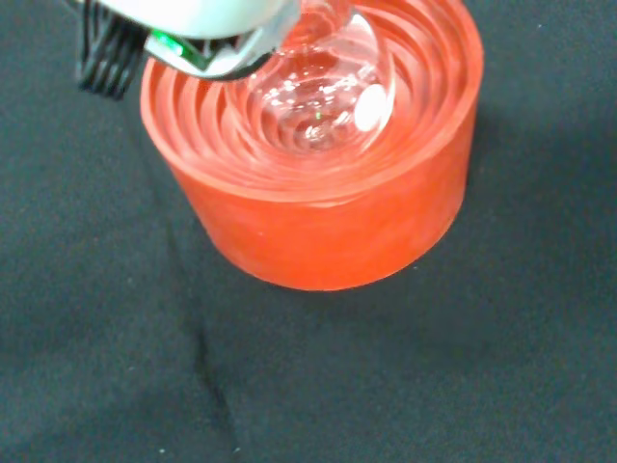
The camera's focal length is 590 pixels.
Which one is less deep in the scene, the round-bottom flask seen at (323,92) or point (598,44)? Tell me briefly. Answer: That's the round-bottom flask seen at (323,92).
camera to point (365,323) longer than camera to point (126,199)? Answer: No
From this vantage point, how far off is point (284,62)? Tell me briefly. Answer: Roughly 15.6 cm.
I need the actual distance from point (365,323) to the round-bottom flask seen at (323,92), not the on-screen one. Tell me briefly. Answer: Close to 6.8 cm.
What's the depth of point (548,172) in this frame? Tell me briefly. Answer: Somewhere near 19.5 cm.
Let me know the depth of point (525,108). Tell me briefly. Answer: Maybe 21.0 cm.
